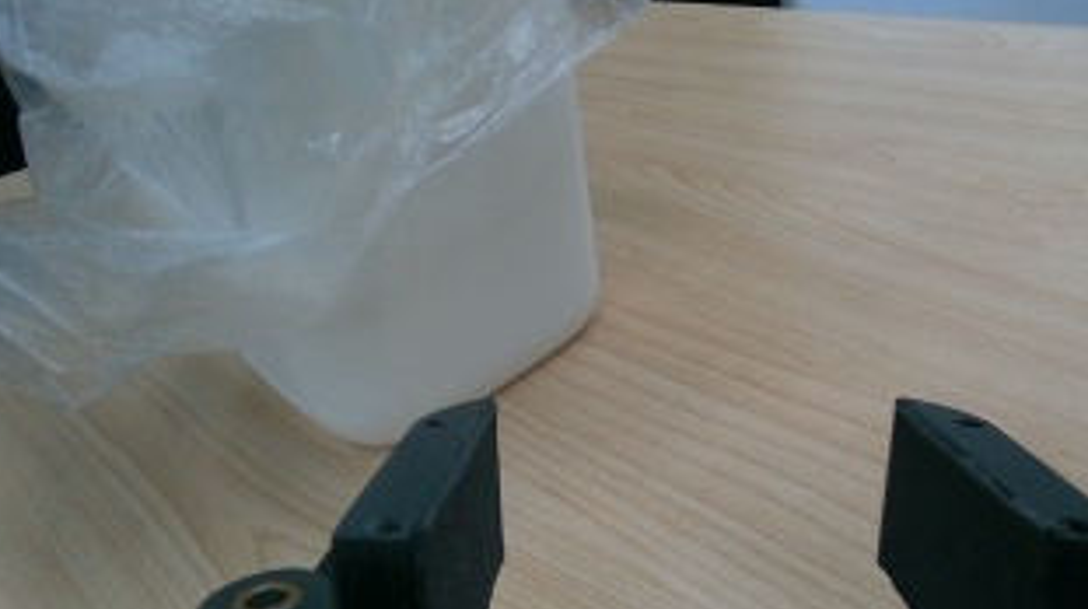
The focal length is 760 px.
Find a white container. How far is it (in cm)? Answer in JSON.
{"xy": [474, 292], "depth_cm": 20.8}
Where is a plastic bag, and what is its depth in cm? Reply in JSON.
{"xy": [239, 117], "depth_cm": 15.2}
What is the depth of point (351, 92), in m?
0.156
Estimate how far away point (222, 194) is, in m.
0.162
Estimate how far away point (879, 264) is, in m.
0.265
